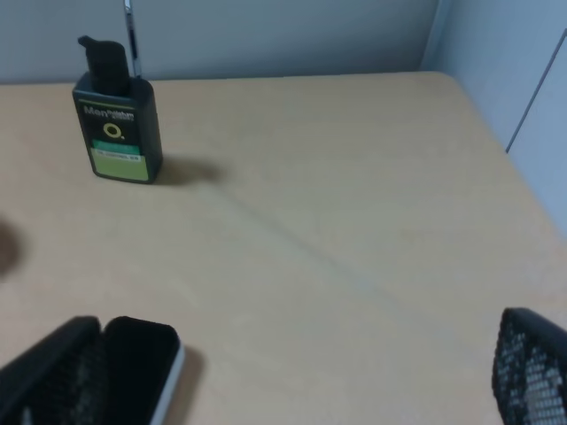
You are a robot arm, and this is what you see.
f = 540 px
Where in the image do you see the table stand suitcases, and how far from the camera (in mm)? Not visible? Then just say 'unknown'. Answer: unknown
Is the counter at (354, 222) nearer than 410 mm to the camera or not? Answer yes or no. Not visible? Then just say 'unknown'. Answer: no
